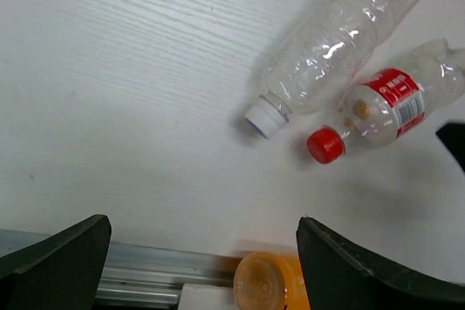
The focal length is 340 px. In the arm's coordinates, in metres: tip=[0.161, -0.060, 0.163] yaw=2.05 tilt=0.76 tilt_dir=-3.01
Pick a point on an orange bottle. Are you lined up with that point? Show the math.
Orange bottle: at (270, 290)
Where the gripper would land, going straight down: (154, 172)
Error right in the image ≈ 0.084 m
Error up in the image ≈ -0.093 m
Image right, in the arm's axes = (cos(yaw), sin(yaw)) = (cos(2.05), sin(2.05)) = (-0.461, 0.887)
Image up, in the arm's axes = (-sin(yaw), cos(yaw)) = (-0.887, -0.461)
Move = error right · image right + error up · image up = 0.084 · (-0.461, 0.887) + (-0.093) · (-0.887, -0.461) = (0.044, 0.117) m
Goal = tip + move = (0.161, -0.060) + (0.044, 0.117) = (0.205, 0.057) m
Distance to move = √(0.044² + 0.117²) = 0.125 m
Lined up (within 0.02 m)? 0.125 ≥ 0.02, so no
